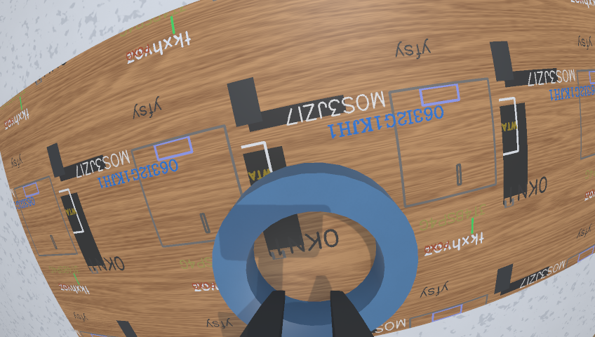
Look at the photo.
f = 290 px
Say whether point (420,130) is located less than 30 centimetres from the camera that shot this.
Yep
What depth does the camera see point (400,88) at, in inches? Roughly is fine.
Approximately 6 inches
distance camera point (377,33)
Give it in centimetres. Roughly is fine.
Approximately 14 centimetres
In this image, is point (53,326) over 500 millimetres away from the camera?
Nope
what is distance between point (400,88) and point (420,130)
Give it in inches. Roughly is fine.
Approximately 1 inch
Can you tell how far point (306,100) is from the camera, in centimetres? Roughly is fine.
Approximately 15 centimetres
